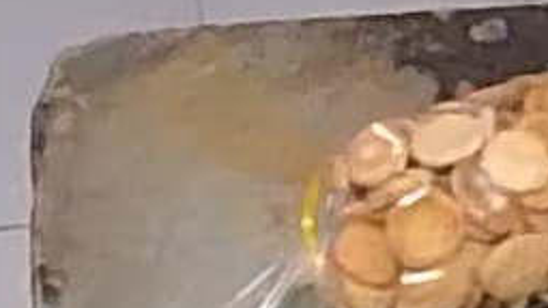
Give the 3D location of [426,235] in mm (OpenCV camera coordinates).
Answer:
(65, 35, 580)

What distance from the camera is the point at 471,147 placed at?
1.939 feet

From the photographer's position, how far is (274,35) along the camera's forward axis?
0.72m

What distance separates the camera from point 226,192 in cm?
66.8

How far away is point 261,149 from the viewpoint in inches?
26.74

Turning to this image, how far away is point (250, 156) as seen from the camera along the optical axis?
0.68 meters

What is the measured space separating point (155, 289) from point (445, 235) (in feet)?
0.48

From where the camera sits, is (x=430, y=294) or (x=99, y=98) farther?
(x=99, y=98)

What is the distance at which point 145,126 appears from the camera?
0.68m

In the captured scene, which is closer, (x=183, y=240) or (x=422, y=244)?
(x=422, y=244)

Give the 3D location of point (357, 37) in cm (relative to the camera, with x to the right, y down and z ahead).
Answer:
(4.5, -6.2, 71.7)

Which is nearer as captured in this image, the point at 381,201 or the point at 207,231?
the point at 381,201

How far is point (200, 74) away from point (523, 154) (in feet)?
0.61

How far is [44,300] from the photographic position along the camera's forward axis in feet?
2.10

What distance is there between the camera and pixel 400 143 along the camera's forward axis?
59.2 cm

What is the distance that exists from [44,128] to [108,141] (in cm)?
3.4

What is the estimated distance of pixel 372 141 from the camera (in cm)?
59.3

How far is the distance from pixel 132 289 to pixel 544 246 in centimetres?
19.3

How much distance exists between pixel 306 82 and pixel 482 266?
0.16 meters

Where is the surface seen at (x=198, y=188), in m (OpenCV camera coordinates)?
(-0.038, 0.017, 0.668)

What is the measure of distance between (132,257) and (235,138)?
83mm
